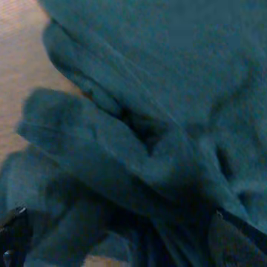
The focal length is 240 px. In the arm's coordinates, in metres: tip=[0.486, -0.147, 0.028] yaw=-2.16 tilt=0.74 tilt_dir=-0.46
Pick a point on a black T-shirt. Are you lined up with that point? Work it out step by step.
Black T-shirt: pixel (181, 111)
Where the gripper would land if it went straight down: (125, 218)
Offset right in the image ≈ 0.030 m
Offset up in the image ≈ 0.054 m
Image right, in the arm's axes = (cos(yaw), sin(yaw)) = (cos(-2.16), sin(-2.16)) = (-0.556, -0.831)
Image up, in the arm's axes = (-sin(yaw), cos(yaw)) = (0.831, -0.556)
Move = offset right * image right + offset up * image up = 0.030 * (-0.556, -0.831) + 0.054 * (0.831, -0.556) = (0.028, -0.055) m
New position = tip + move = (0.486, -0.147) + (0.028, -0.055) = (0.514, -0.202) m
Length of the move = sqrt(0.028^2 + (-0.055)^2) = 0.062 m
Lined up (within 0.02 m)? 0.062 >= 0.02, so no
